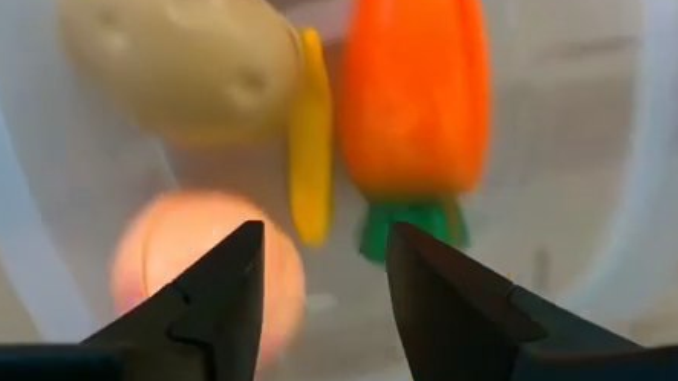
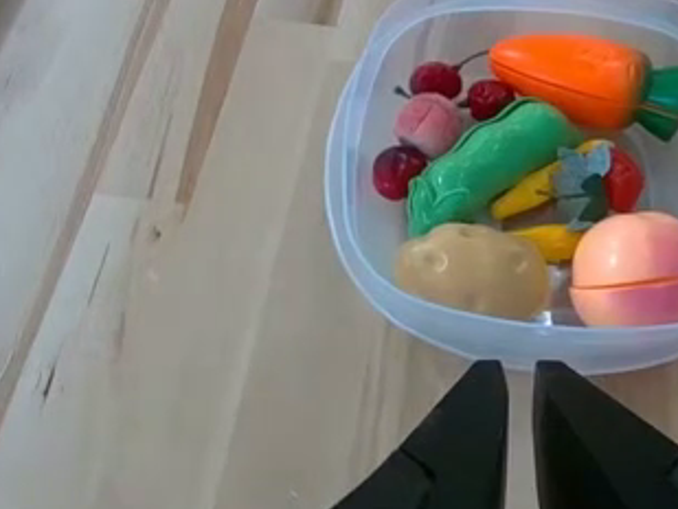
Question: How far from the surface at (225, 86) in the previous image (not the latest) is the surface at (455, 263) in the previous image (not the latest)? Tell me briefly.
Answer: Around 5.8 centimetres, point to point.

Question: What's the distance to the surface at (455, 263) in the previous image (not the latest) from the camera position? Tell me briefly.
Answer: Around 8.6 centimetres.

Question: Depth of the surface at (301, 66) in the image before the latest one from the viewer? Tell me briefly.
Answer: I'd say 11.2 centimetres.

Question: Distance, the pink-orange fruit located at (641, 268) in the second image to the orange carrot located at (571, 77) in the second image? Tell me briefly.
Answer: Around 9.3 centimetres.

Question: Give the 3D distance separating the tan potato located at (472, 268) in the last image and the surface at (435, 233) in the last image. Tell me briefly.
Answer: ~2.0 centimetres

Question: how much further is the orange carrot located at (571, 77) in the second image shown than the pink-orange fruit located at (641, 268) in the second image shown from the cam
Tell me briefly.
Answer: 4.3 centimetres behind.

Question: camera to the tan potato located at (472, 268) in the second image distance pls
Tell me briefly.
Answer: Its depth is about 26.6 centimetres.

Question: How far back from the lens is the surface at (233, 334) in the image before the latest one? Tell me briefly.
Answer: I'd estimate 7.1 centimetres.

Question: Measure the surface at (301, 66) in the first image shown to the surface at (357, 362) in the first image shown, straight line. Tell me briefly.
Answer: About 13.6 centimetres.

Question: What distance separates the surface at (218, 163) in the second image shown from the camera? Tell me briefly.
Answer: Estimated at 34.3 centimetres.

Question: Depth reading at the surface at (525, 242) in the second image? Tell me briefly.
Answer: It's roughly 27.3 centimetres from the lens.

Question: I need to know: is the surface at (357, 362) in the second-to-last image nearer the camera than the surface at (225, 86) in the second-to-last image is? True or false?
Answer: False.

